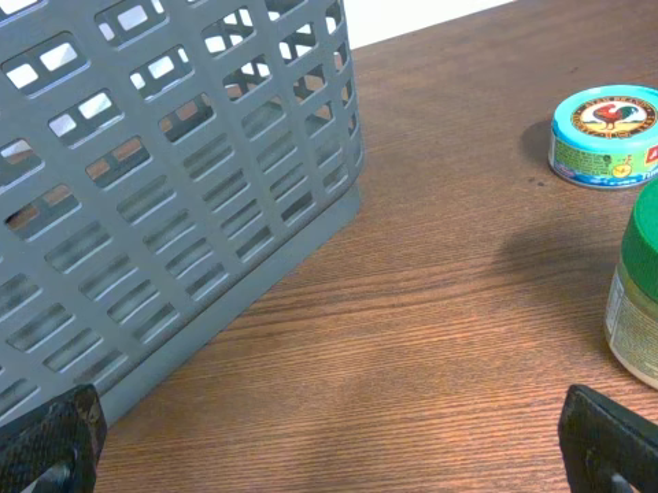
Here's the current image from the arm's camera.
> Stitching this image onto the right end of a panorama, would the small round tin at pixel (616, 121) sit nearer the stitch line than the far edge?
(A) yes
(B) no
(B) no
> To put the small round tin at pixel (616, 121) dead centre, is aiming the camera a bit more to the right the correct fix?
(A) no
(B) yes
(B) yes
